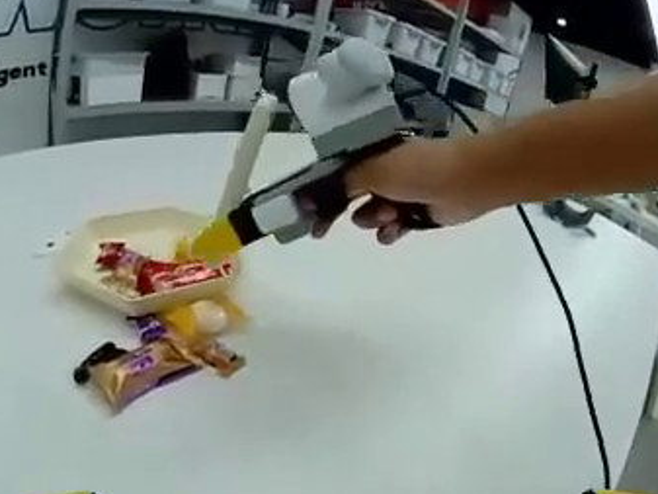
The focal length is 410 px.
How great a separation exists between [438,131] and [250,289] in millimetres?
3539

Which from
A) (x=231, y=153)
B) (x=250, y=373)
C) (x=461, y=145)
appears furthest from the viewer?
(x=231, y=153)

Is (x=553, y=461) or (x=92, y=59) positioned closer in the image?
(x=553, y=461)

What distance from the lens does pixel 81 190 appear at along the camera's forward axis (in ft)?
2.005

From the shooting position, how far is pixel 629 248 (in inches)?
44.81

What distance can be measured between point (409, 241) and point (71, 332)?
0.503 m

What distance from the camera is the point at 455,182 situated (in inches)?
10.67

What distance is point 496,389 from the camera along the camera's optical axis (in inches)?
13.97

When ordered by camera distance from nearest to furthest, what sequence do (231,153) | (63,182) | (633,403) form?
1. (633,403)
2. (63,182)
3. (231,153)

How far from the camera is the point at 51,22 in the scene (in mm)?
1797

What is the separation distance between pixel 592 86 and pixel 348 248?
2132 mm

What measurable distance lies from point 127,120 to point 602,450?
9.040 feet

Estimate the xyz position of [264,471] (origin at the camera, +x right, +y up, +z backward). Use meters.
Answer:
(-0.043, -0.142, -0.235)

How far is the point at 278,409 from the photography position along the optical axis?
11.31 inches

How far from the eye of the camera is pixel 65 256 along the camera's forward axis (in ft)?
1.217

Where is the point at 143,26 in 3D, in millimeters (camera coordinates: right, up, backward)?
(-1180, 1479, -2214)

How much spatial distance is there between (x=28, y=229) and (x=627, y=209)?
3.659m

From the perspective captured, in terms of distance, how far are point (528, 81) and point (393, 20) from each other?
2.502m

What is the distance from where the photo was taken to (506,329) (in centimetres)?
46.2

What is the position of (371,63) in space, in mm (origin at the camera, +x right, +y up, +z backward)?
(28, 125, -259)

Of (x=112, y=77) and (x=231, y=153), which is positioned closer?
(x=231, y=153)

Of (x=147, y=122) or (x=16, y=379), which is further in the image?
(x=147, y=122)

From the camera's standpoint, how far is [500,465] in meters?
0.268
